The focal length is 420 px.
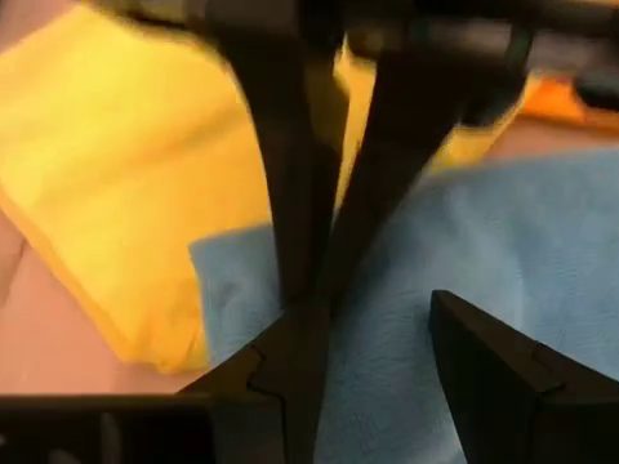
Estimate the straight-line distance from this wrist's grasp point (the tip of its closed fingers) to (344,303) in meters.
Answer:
0.026

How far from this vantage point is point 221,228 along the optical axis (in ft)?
0.556

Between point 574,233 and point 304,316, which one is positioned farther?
point 574,233

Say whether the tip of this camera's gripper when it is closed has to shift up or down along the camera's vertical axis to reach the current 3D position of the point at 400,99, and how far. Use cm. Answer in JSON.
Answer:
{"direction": "up", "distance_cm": 5.0}

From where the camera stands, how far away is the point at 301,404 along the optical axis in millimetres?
68

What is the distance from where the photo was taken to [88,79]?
0.668ft

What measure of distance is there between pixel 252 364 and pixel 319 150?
65 mm

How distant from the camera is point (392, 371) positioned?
119 millimetres

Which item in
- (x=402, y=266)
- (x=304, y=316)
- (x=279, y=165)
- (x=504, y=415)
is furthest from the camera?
(x=402, y=266)

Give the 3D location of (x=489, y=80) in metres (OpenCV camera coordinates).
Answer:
(0.040, -0.033, 0.089)

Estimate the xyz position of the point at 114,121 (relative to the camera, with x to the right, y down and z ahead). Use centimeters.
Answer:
(-8.6, -4.9, 19.3)

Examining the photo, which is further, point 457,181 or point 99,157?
point 99,157

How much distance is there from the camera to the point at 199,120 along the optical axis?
0.626 feet

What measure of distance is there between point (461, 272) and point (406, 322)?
2.6 centimetres

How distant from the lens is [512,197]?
0.146 metres

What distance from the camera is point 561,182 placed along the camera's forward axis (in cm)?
15.0

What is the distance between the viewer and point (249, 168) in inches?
7.08

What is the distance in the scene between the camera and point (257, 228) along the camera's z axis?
0.500 feet

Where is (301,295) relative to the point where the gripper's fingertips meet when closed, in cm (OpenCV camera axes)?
(-2.3, -0.1, 1.1)

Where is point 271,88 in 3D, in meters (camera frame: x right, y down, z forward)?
(-0.009, -0.036, 0.106)

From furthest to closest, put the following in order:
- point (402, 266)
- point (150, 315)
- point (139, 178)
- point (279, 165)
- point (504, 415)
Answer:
point (139, 178), point (150, 315), point (402, 266), point (279, 165), point (504, 415)

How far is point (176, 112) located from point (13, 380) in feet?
0.397

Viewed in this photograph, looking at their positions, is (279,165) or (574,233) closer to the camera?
(279,165)

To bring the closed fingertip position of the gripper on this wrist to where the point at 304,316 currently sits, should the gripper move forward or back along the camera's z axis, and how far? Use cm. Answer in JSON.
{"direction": "back", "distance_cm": 2.0}

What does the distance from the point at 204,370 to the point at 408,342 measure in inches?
3.01

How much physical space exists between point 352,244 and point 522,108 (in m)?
0.126
